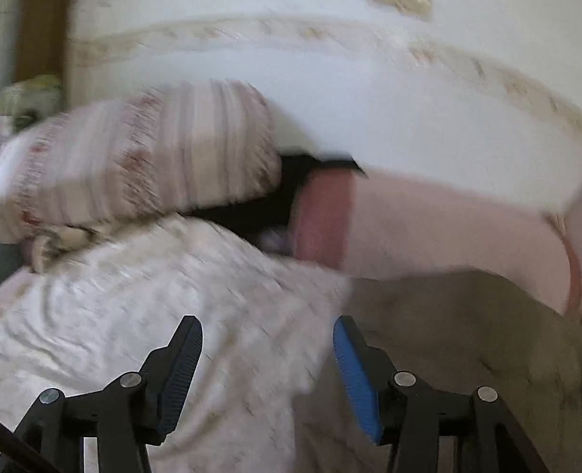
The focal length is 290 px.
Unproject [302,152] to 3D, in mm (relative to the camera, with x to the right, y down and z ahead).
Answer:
(31, -221, 749)

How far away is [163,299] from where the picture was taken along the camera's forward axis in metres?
0.442

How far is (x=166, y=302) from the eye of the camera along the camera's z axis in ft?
1.441

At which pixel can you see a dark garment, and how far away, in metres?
(271, 209), 0.626 metres

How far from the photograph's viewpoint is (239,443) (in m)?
0.261

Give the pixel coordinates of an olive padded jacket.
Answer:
(461,333)

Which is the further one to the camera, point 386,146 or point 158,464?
point 386,146

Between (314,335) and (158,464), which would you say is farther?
(314,335)

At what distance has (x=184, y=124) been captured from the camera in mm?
513

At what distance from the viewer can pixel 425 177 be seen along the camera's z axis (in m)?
0.750

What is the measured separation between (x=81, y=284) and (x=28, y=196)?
0.798 ft

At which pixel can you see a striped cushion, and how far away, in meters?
(128, 156), 0.474 meters

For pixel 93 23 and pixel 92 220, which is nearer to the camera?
pixel 92 220

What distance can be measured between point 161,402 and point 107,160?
548mm

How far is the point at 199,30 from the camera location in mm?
672

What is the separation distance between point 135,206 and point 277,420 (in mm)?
455

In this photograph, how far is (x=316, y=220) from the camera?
58.2 centimetres

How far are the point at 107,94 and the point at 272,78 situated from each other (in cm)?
58.3

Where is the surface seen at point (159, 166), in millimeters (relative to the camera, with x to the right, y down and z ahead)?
(-238, -131, 487)

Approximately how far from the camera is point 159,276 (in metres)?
0.485
